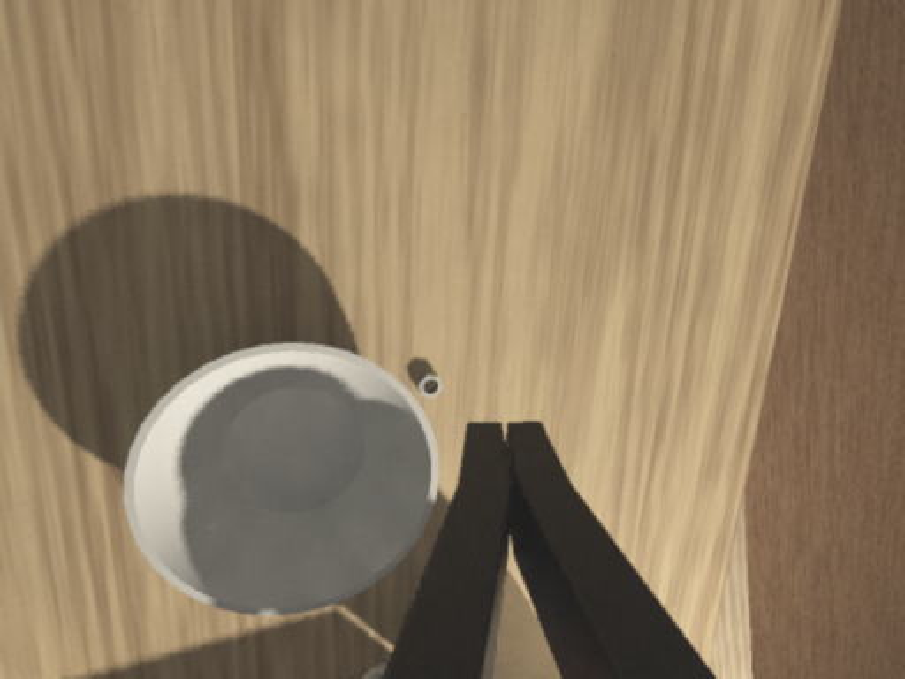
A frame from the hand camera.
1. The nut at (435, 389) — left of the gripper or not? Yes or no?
Yes.
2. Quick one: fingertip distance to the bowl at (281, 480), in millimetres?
136 millimetres, roughly.
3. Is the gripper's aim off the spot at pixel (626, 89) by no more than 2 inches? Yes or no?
No.
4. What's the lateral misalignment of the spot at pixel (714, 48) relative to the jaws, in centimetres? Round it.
Should be 10 centimetres right.
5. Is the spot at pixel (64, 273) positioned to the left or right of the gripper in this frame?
Easy: left.
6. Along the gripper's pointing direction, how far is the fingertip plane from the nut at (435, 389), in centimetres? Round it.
Around 10 centimetres forward.
